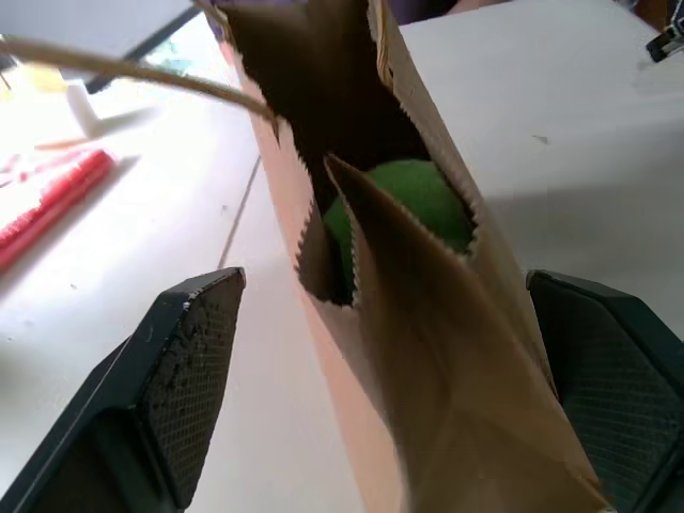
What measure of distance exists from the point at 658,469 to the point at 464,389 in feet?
0.094

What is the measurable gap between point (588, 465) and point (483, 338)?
1.00 inches

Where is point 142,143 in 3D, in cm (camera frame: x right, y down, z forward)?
(-22.2, -12.6, 46.7)

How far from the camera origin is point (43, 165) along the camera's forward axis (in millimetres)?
411

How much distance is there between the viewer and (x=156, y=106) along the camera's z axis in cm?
53.5

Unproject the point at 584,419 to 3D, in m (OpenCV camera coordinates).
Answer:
(0.044, 0.030, 0.075)

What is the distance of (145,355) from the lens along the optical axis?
61 mm

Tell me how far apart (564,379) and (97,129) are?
1.935 feet

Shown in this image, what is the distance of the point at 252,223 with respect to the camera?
31.5 cm

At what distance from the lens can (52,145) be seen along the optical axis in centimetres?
50.1

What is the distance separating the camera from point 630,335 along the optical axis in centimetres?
6.6

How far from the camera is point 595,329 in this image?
72mm

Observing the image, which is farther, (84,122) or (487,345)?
(84,122)

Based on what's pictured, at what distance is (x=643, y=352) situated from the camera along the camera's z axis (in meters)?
0.063

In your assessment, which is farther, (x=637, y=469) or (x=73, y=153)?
(x=73, y=153)

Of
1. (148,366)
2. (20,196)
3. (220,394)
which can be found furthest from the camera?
(20,196)

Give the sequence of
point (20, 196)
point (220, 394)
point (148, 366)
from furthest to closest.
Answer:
point (20, 196)
point (220, 394)
point (148, 366)

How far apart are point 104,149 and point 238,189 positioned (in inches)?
7.33

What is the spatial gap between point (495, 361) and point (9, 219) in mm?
415

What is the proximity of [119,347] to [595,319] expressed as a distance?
0.258ft

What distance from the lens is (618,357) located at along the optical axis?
67 mm

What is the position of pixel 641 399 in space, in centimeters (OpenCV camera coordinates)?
(4.5, 2.2, 6.3)

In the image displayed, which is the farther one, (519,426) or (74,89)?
(74,89)
